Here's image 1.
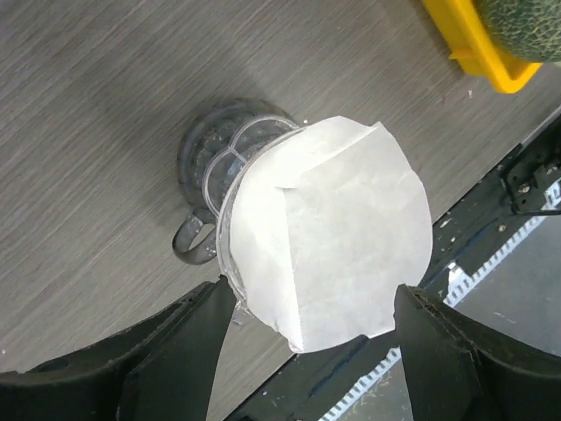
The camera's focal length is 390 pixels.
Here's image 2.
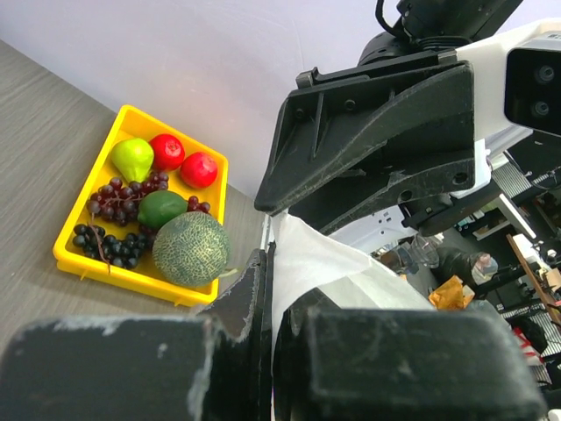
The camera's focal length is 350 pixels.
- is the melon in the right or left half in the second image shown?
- left
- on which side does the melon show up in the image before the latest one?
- right
